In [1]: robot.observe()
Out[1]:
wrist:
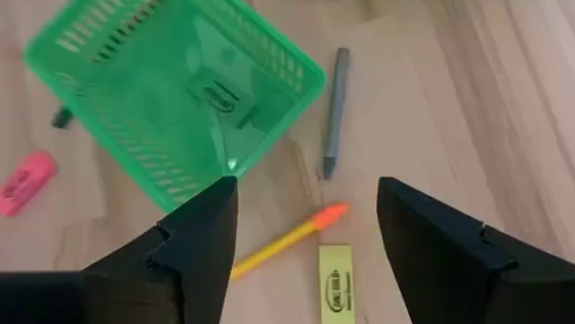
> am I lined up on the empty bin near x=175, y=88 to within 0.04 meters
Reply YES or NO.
NO.
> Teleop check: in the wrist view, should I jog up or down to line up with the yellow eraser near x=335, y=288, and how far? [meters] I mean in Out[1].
Down: 0.119 meters.
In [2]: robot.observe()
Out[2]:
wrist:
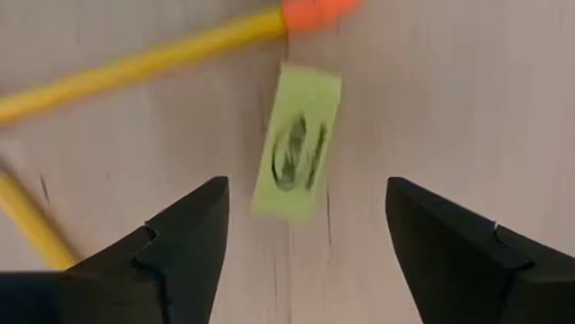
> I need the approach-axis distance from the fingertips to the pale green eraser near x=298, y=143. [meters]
0.019 meters.
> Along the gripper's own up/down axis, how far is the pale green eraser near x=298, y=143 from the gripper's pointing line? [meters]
Up: 0.007 meters.
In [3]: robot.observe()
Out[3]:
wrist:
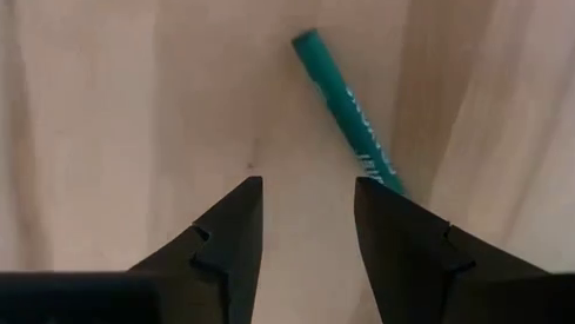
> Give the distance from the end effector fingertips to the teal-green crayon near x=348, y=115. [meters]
0.025 meters.
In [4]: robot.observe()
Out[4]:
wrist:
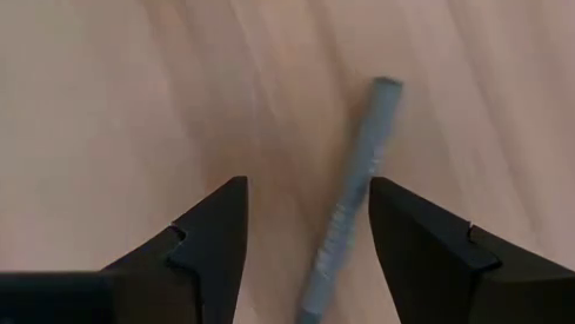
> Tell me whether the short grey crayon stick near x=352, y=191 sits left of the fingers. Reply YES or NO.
NO.
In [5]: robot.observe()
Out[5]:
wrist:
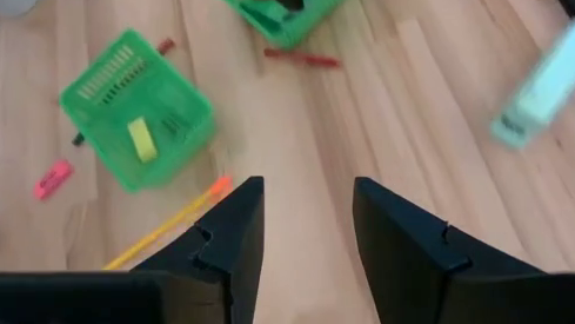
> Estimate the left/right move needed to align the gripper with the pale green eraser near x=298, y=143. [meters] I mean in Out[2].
Left: 0.003 meters.
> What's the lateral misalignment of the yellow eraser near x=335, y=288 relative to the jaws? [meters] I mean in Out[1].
Right: 0.027 meters.
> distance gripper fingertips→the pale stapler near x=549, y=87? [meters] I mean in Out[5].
0.300 meters.
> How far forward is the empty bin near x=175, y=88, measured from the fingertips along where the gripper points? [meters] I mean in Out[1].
0.168 meters.
